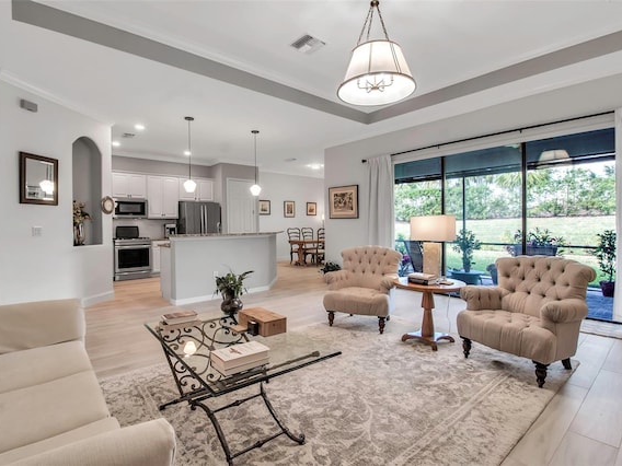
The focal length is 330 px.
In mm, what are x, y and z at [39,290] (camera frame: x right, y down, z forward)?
(-3387, 718, 4138)

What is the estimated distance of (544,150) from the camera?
4.30 meters

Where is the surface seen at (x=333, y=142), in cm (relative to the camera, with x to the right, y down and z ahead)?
(46, -185, 686)

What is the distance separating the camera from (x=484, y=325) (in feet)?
9.05

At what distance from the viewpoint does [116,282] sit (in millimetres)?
6920

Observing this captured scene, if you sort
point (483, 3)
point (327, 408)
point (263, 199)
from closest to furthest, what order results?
point (327, 408) → point (483, 3) → point (263, 199)

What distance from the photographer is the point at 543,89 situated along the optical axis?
407 centimetres

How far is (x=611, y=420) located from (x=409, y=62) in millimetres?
3812

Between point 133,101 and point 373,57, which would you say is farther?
point 133,101

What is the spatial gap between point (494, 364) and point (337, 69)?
11.8ft

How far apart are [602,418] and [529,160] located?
3.34 meters

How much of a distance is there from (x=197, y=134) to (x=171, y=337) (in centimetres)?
487

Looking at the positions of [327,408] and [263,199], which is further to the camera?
[263,199]

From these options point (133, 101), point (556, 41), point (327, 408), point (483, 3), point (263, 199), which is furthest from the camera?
point (263, 199)

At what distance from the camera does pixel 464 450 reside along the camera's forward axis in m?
1.79

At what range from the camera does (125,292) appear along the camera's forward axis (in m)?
5.91

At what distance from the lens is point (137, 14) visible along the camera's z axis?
3025mm

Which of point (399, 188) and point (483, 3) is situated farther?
point (399, 188)

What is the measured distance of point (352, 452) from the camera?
1.77 meters

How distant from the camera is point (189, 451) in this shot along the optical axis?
5.84 feet

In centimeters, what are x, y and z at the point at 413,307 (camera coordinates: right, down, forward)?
(145, 107, 476)

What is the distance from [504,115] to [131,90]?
15.8ft

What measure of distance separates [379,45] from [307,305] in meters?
3.58
